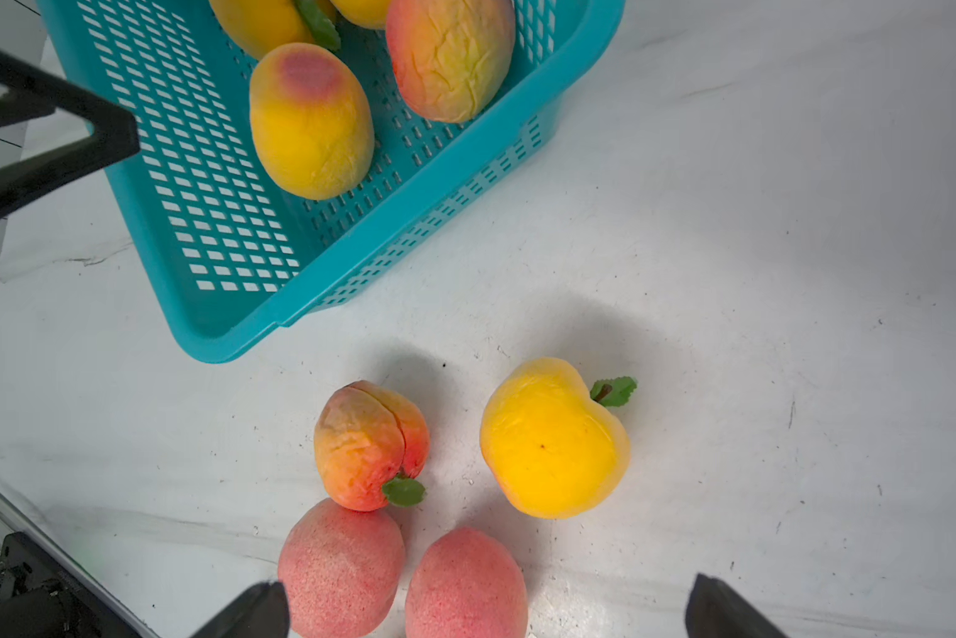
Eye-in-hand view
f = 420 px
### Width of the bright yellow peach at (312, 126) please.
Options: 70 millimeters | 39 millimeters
70 millimeters

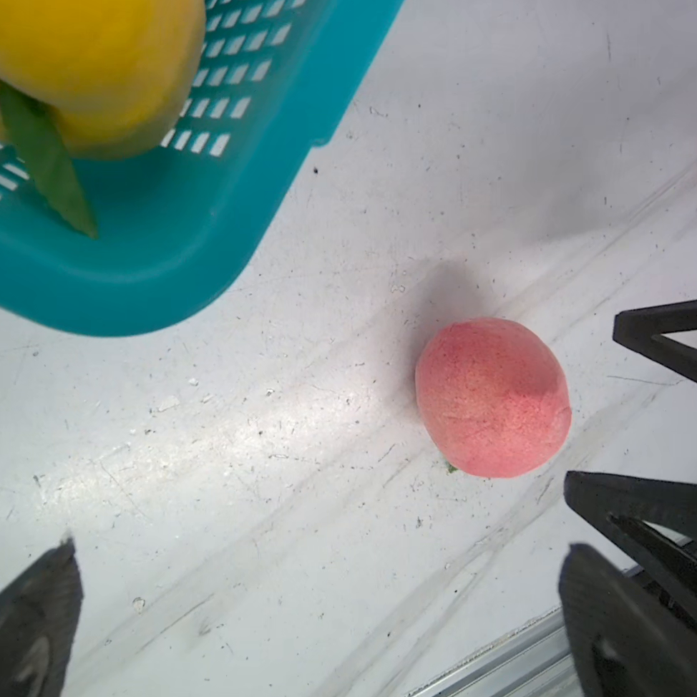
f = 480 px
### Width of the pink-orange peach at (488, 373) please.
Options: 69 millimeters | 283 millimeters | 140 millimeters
69 millimeters

